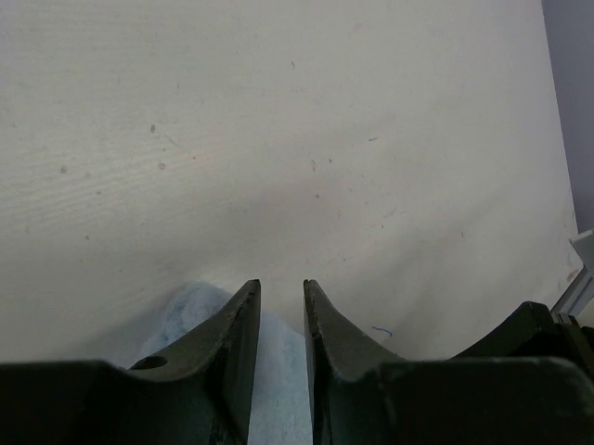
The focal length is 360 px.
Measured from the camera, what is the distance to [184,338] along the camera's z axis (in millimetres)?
87

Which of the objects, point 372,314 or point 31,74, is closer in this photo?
point 31,74

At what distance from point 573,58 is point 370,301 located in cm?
52.1

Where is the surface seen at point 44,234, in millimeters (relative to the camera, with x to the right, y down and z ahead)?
(-108, 4, 150)

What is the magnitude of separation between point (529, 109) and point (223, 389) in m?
0.506

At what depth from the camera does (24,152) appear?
147 millimetres

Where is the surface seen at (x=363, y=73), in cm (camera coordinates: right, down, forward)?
(4.5, -11.3, 26.8)

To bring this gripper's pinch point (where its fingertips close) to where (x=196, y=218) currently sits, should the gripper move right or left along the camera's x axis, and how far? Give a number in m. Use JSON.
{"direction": "left", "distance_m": 0.048}

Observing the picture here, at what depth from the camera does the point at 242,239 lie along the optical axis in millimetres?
204

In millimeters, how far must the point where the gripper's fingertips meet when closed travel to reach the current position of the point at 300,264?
80

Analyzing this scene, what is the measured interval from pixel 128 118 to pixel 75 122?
22 mm

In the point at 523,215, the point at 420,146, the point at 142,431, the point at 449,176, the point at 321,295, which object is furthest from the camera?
the point at 523,215

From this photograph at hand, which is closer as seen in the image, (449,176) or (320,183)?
(320,183)

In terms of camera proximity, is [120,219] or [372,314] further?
[372,314]

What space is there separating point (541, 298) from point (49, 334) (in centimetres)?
50.5

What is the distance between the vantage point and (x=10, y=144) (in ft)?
0.473

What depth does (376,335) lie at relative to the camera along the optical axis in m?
0.267

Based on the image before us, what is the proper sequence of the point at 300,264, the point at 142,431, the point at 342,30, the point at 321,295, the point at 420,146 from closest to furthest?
the point at 142,431, the point at 321,295, the point at 300,264, the point at 342,30, the point at 420,146

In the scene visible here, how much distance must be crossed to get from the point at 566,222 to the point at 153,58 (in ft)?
1.843

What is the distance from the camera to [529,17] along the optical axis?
1.490 ft

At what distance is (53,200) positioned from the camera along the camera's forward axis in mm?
152

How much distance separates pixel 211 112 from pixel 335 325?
0.477 ft

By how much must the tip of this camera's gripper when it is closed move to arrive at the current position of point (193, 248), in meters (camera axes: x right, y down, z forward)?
(-0.049, -0.012, 0.039)

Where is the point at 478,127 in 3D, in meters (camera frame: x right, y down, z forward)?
(0.179, -0.100, 0.367)

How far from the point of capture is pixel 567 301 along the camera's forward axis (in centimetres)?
49.0

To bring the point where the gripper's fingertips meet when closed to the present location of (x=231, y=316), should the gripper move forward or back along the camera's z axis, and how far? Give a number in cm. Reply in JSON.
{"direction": "back", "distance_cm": 4.6}

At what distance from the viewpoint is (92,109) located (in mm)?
162
